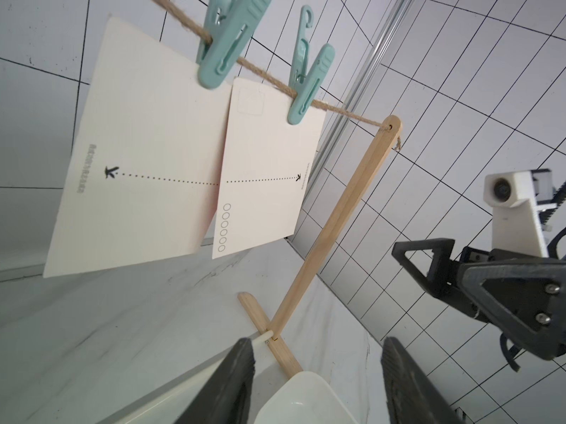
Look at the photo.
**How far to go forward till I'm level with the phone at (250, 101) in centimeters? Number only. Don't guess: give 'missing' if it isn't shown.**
missing

**Where in the image do you see any cards, and how far from the camera (in centimeters)? Don't guess: give 'missing' if it isn't shown.**
(145, 165), 14.3 cm

